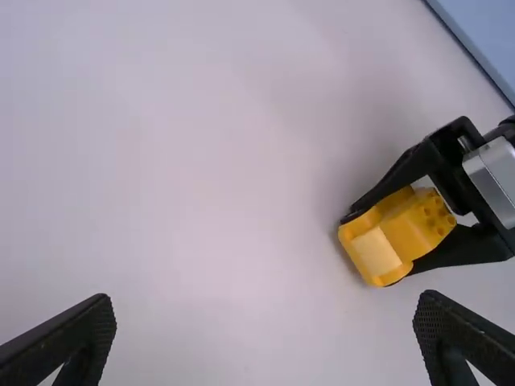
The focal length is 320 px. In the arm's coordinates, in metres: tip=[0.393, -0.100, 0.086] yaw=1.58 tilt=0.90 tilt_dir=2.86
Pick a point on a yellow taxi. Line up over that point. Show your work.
Yellow taxi: at (398, 232)
Where the gripper would land: (201, 318)
Offset right in the picture ≈ 0.127 m
Offset up in the picture ≈ 0.056 m
Picture right, in the arm's axes = (cos(yaw), sin(yaw)) = (cos(1.58), sin(1.58)) = (-0.009, 1.000)
Picture up, in the arm's axes = (-sin(yaw), cos(yaw)) = (-1.000, -0.009)
Move = offset right * picture right + offset up * picture up = 0.127 * (-0.009, 1.000) + 0.056 * (-1.000, -0.009) = (-0.057, 0.126) m
Goal = tip + move = (0.393, -0.100) + (-0.057, 0.126) = (0.336, 0.026) m
Distance to move = sqrt((-0.057)^2 + 0.126^2) = 0.138 m
Lined up before moving (within 0.02 m)? 0.138 >= 0.02, so no
